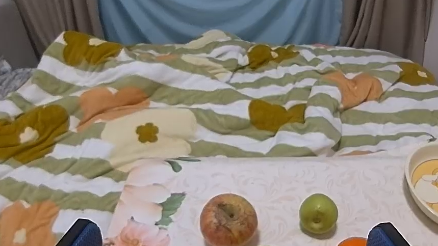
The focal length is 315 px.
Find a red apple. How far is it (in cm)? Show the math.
Position in the image: (228, 220)
Endpoints: (202, 234), (255, 210)
Span in the image = sqrt((255 - 202)^2 + (234 - 210)^2) = 58 px
True span ≈ 7.0 cm
Distance = focal length * true span / span in the image = 315 * 7.0 / 58 = 38.0 cm
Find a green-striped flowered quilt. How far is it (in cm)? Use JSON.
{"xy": [187, 117], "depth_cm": 90.8}
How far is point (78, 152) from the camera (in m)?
0.844
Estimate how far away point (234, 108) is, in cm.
93.9
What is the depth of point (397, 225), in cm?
39.8
